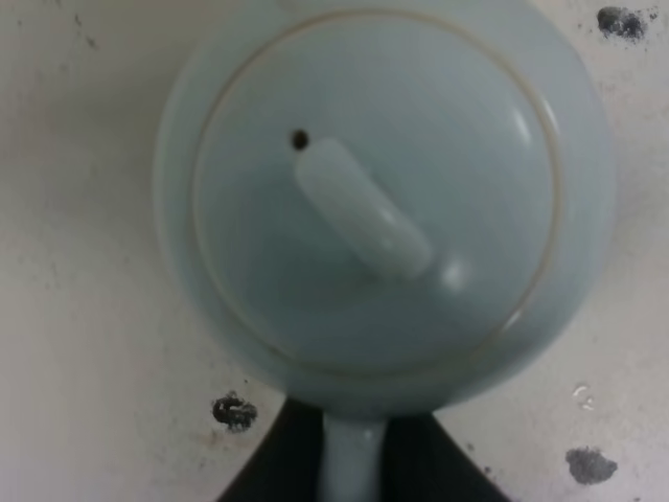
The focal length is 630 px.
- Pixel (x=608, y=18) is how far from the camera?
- 14.6 centimeters
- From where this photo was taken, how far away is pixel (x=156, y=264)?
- 16.8 centimeters
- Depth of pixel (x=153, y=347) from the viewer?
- 17.2 centimeters
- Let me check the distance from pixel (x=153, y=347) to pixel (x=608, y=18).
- 13.9 centimeters
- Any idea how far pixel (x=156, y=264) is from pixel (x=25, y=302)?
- 3.9 centimeters
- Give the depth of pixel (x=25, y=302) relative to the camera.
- 17.5 centimeters
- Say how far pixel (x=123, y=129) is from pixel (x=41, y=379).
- 7.3 centimeters
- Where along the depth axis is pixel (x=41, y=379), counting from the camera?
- 17.7 centimeters
